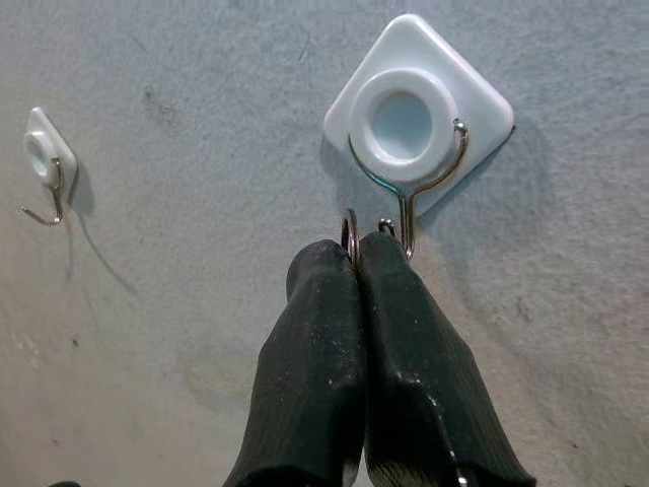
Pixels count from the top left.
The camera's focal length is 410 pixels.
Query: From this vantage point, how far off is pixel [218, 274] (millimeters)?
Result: 191 millimeters.
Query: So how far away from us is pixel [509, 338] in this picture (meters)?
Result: 0.125 meters.
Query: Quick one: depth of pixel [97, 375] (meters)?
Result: 0.309 meters.
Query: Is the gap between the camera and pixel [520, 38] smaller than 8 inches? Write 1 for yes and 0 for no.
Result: 1
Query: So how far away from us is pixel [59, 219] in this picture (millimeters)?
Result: 252 millimeters.
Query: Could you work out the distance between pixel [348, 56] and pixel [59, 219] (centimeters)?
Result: 21.9 centimeters.
